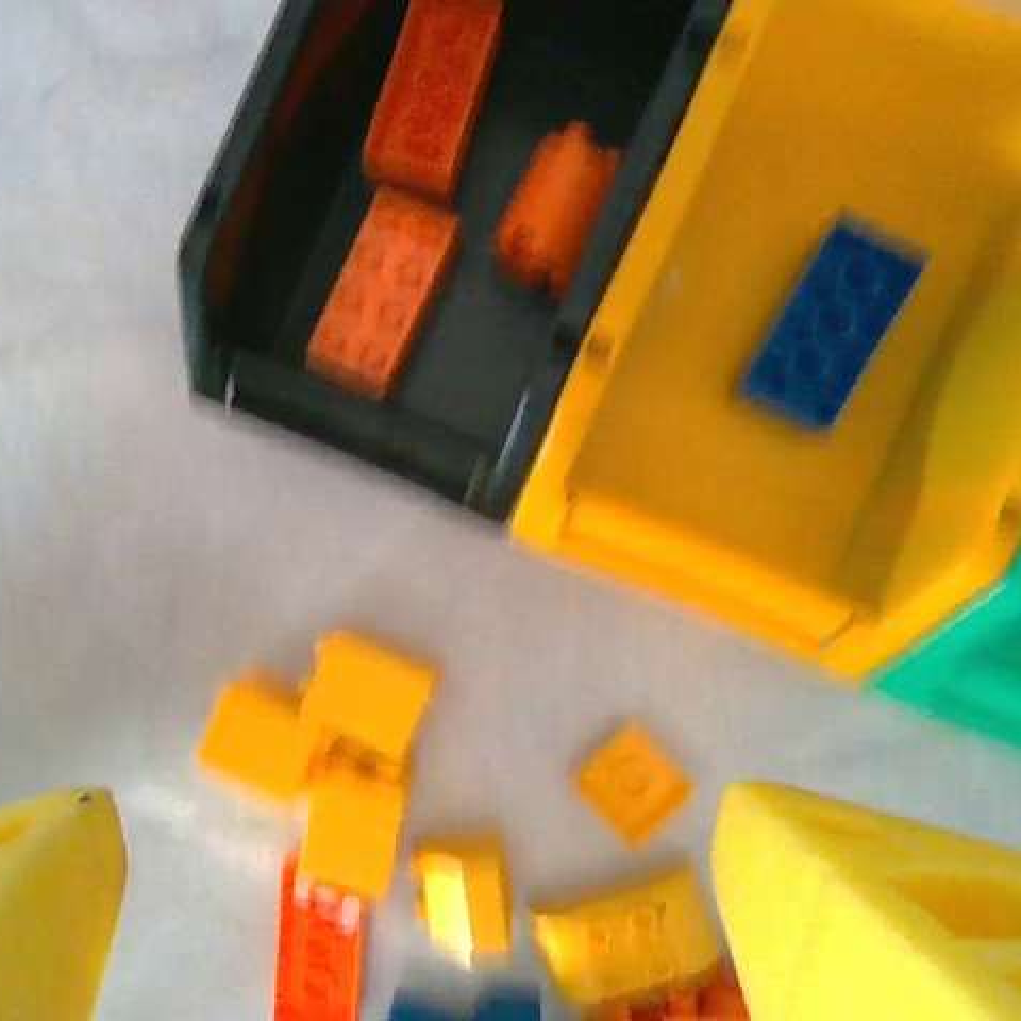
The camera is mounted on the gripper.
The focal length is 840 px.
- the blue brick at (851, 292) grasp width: 3.1 centimetres
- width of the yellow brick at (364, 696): 3.9 centimetres
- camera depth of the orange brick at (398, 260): 29.3 centimetres
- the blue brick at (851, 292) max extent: 6.4 centimetres
